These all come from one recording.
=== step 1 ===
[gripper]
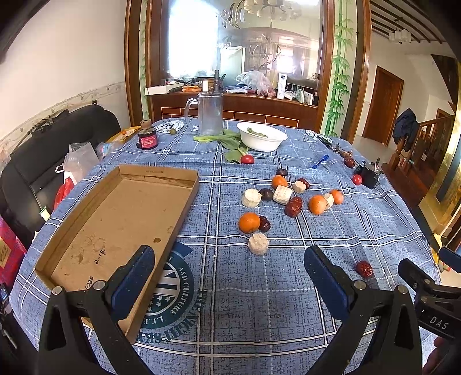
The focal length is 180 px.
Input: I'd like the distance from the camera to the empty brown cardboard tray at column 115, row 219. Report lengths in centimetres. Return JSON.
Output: {"estimate_cm": 26.8}
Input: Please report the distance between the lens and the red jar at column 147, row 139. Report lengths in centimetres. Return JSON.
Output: {"estimate_cm": 47.2}
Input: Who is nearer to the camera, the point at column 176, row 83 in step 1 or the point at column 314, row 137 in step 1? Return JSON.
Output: {"estimate": "point at column 314, row 137 in step 1"}
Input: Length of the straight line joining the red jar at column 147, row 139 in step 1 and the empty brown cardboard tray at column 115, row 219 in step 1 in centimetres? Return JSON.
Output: {"estimate_cm": 29.6}
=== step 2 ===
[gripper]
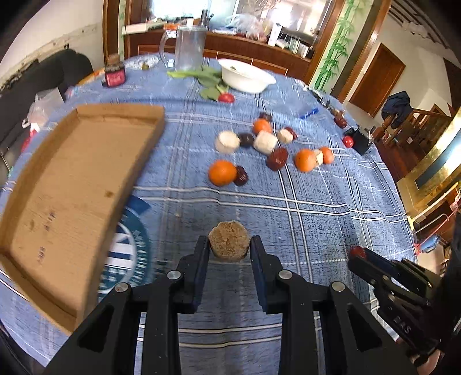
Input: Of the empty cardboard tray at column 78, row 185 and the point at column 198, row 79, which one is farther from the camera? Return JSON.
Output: {"estimate": "point at column 198, row 79"}
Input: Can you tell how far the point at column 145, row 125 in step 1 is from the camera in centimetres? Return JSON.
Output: {"estimate_cm": 44.7}
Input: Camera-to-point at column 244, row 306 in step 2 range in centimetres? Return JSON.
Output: {"estimate_cm": 14.9}
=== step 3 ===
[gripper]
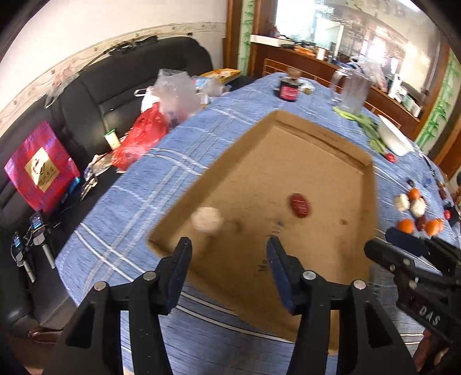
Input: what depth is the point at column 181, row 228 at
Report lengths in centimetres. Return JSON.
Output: {"estimate_cm": 18.5}
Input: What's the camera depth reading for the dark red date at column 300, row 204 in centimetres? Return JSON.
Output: {"estimate_cm": 19.0}
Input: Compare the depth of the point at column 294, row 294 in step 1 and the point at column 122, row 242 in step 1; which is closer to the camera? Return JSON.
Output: {"estimate": "point at column 294, row 294 in step 1"}
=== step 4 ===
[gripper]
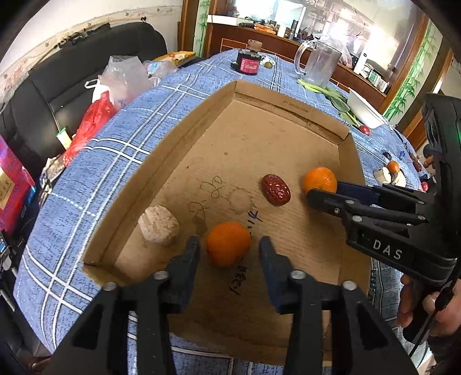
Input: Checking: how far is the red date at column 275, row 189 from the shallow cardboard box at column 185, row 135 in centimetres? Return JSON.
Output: {"estimate_cm": 10.5}
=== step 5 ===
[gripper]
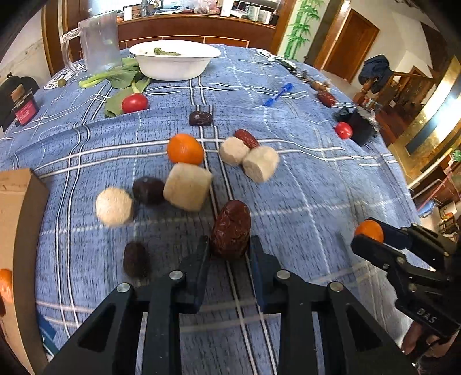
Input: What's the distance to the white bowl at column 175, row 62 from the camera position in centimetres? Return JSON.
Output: {"estimate_cm": 18.9}
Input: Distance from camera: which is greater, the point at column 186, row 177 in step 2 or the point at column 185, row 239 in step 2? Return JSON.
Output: {"estimate": "point at column 186, row 177 in step 2"}
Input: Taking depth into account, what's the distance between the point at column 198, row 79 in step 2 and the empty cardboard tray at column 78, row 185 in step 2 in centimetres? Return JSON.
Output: {"estimate_cm": 36.5}
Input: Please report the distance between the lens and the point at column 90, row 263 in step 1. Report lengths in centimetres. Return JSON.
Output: {"estimate_cm": 19.2}
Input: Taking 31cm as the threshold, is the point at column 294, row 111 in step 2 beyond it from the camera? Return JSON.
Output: {"estimate": true}
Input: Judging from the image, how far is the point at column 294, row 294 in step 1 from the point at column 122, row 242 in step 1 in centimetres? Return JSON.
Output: {"estimate_cm": 25.7}
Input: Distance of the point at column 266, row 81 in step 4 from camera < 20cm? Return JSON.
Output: {"estimate": false}
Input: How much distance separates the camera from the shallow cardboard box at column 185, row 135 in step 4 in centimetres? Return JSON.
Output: {"estimate_cm": 17.0}
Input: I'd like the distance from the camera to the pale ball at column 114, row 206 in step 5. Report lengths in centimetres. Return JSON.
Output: {"estimate_cm": 10.8}
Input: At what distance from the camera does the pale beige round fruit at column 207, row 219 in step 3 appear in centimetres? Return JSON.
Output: {"estimate_cm": 17.2}
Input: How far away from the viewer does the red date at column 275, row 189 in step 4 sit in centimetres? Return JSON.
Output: {"estimate_cm": 15.3}
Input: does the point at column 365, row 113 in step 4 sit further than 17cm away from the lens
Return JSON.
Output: {"estimate": true}
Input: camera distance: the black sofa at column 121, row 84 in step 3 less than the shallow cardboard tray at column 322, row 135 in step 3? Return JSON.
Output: {"estimate": false}
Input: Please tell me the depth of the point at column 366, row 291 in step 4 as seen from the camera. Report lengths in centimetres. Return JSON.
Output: {"estimate_cm": 9.6}
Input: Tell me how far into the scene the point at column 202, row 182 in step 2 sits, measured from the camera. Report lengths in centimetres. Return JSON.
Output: {"estimate_cm": 21.9}
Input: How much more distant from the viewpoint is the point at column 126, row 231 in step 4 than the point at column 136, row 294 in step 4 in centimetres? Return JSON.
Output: {"estimate_cm": 6.0}
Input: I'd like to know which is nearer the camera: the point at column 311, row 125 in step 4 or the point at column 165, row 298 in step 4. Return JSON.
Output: {"estimate": "point at column 165, row 298 in step 4"}
